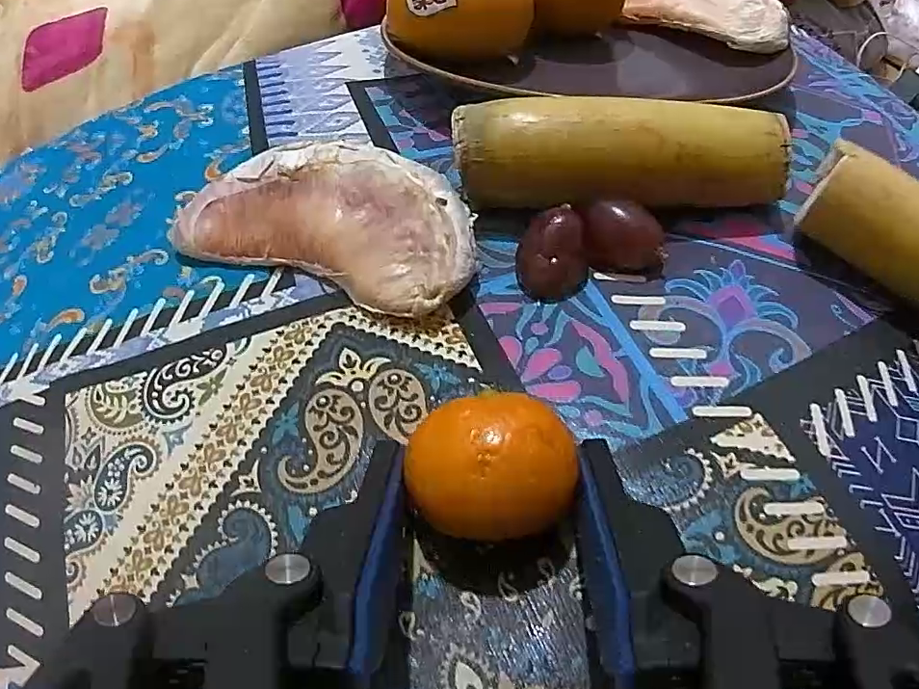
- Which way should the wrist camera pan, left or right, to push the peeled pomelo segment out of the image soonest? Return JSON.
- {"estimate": "left"}
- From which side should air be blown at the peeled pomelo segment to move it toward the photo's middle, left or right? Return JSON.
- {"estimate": "right"}
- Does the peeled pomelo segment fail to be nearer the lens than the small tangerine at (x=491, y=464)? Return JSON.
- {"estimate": "yes"}
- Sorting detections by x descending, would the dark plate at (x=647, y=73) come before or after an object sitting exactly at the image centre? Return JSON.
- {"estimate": "before"}
